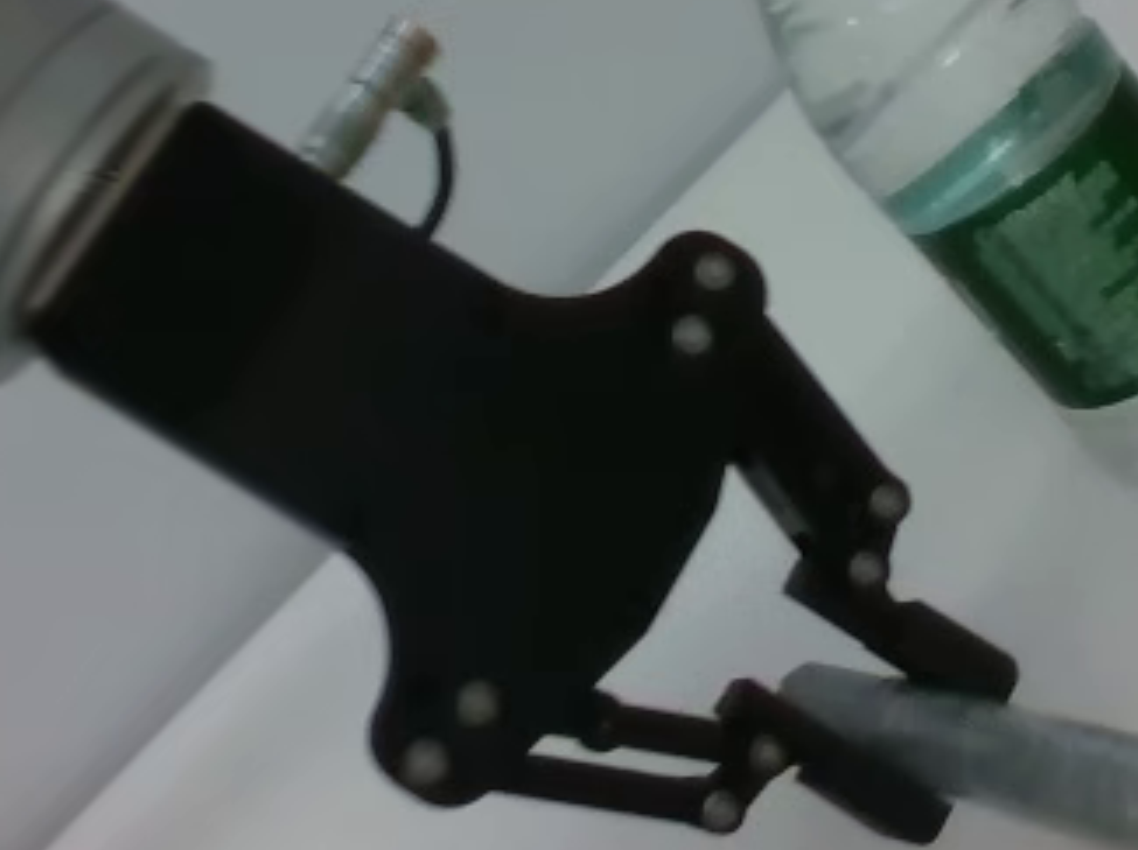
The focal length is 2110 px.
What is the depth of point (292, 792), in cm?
68.2
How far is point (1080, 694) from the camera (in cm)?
42.8
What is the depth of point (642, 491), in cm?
29.7
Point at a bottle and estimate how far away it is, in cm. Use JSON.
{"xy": [954, 75], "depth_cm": 42.5}
